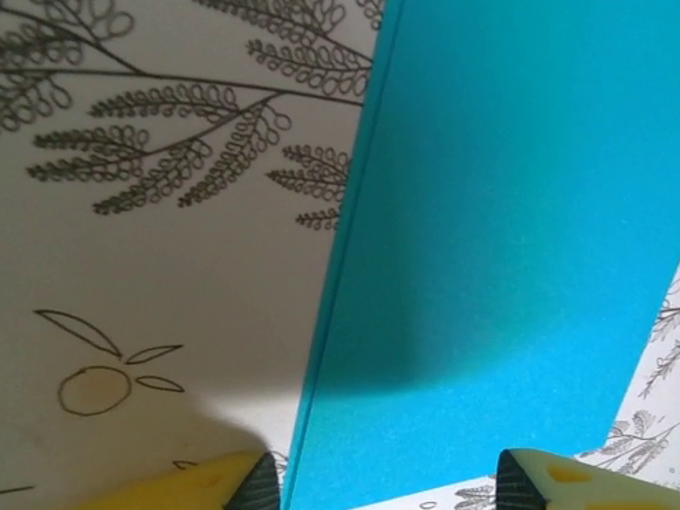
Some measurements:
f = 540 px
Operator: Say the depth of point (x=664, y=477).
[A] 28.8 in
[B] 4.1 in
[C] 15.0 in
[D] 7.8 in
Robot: D
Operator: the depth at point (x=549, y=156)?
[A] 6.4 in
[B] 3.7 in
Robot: B
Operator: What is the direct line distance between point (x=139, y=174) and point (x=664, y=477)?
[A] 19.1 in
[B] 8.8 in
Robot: B
